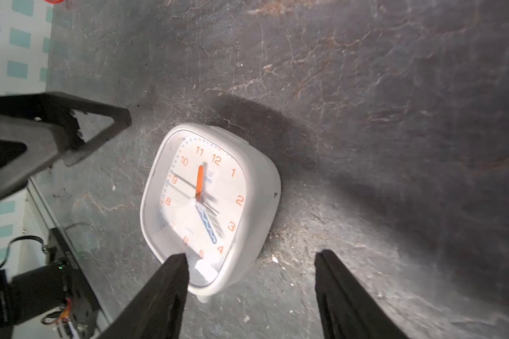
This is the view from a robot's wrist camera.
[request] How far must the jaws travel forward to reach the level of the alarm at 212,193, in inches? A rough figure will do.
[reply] 2 in
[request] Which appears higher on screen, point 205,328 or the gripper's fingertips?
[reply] The gripper's fingertips
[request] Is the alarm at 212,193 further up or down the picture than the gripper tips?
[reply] Up
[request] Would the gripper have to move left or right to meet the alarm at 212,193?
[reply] Left
